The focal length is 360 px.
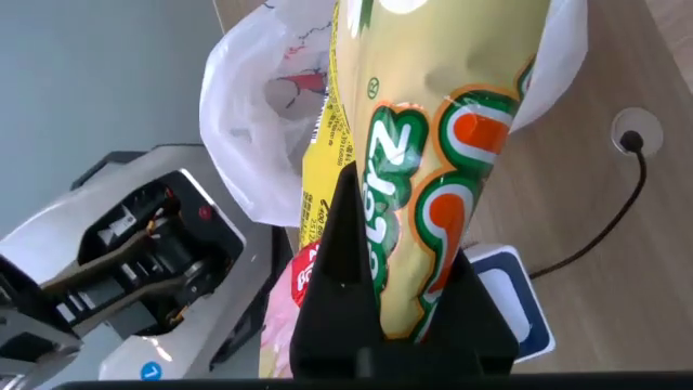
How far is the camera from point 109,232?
91.9 centimetres

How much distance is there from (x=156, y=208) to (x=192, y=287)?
0.745 ft

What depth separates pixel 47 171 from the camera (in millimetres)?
1091

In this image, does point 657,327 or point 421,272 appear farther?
point 657,327

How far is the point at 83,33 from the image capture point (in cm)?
113.5

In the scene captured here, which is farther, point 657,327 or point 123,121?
point 123,121

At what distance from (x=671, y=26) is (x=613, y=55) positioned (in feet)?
0.178

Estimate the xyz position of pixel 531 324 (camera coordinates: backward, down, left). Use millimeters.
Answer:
(-289, 105, -152)

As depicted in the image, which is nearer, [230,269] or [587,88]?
[587,88]

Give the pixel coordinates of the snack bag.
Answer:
(434,172)

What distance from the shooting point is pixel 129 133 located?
3.608ft

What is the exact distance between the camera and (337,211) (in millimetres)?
90

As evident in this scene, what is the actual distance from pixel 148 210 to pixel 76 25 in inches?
28.54

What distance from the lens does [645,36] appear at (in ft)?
1.168

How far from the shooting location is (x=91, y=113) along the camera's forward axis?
1108 millimetres

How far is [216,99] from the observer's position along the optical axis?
0.282m

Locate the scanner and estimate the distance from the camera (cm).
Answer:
(518,314), 29.3 cm

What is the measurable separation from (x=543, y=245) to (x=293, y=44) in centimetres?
29.8

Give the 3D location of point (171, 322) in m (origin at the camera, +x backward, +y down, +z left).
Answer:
(-0.944, 0.338, 0.463)
